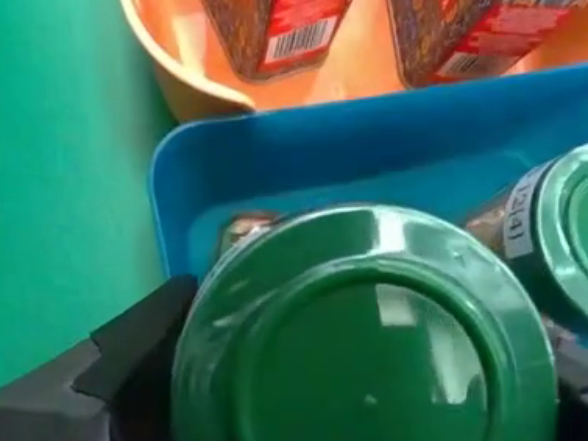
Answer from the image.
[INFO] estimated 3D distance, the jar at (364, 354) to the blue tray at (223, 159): 0.125 m
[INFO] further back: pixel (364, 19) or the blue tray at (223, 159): pixel (364, 19)
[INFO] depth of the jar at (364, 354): 0.055 m
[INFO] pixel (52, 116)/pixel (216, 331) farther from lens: pixel (52, 116)
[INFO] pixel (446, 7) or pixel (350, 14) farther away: pixel (350, 14)
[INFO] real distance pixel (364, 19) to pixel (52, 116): 0.153 m
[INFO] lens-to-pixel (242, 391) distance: 0.054 m
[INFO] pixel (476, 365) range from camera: 0.055 m
